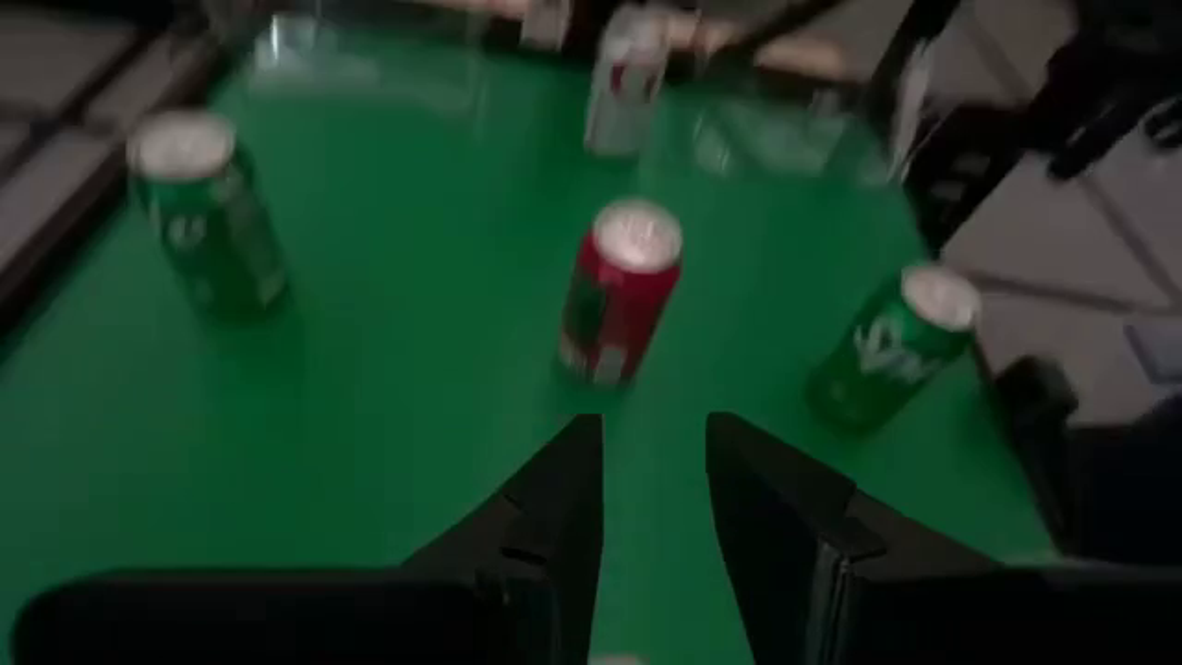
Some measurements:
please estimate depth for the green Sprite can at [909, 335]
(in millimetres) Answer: 373 millimetres
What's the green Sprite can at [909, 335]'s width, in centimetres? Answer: 6.0 centimetres
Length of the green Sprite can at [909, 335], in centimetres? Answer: 13.6 centimetres
